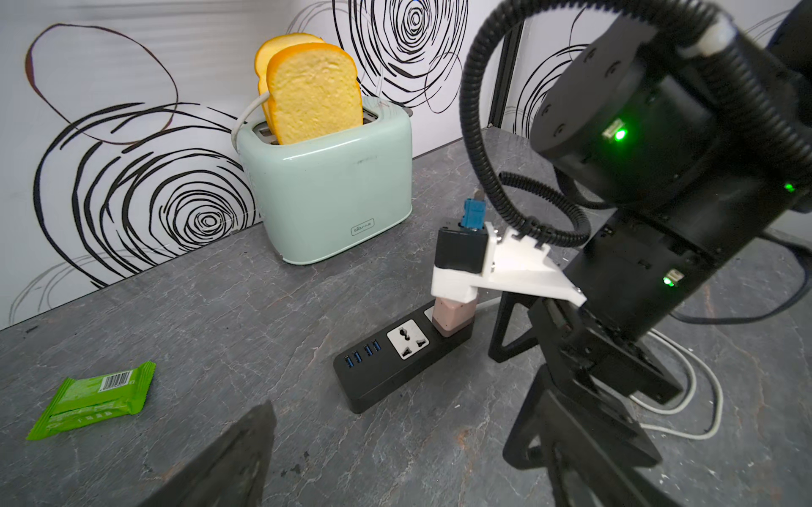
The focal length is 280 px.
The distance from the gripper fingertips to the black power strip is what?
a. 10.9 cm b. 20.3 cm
b
